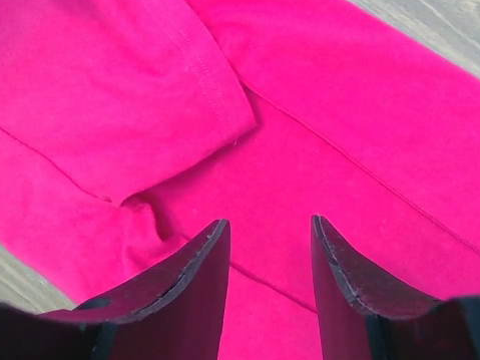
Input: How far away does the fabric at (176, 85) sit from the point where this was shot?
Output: Roughly 25.4 cm
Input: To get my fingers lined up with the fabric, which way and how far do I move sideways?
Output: Left by 6.2 cm
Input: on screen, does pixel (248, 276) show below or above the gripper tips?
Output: Below
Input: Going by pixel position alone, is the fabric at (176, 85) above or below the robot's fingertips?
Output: Above
